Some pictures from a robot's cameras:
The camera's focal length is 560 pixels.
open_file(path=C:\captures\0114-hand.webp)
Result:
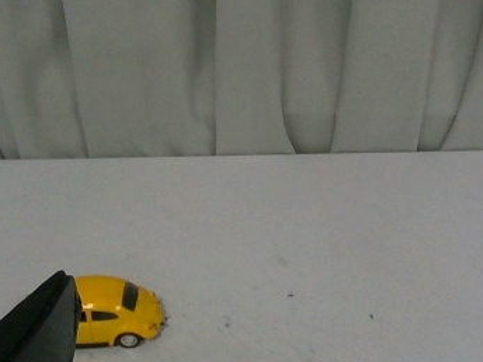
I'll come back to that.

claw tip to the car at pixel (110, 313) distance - 11.0 in
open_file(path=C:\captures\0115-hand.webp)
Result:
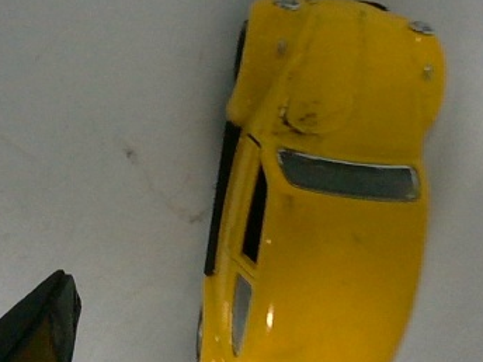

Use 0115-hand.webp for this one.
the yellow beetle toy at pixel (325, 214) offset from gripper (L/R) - right by 0.3 in
